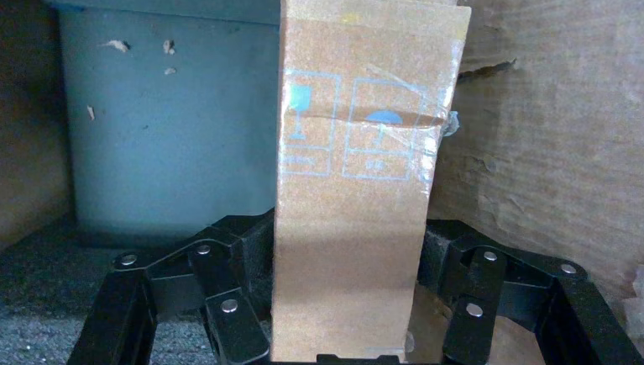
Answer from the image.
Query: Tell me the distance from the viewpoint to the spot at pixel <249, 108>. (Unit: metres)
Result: 0.283m
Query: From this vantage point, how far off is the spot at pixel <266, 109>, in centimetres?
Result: 28.4cm
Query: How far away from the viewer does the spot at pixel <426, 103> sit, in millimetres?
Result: 116mm
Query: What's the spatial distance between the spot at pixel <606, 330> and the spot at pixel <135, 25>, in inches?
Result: 11.8in
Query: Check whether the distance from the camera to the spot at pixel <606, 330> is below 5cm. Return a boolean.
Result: false
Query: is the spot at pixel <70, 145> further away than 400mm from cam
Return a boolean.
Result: false
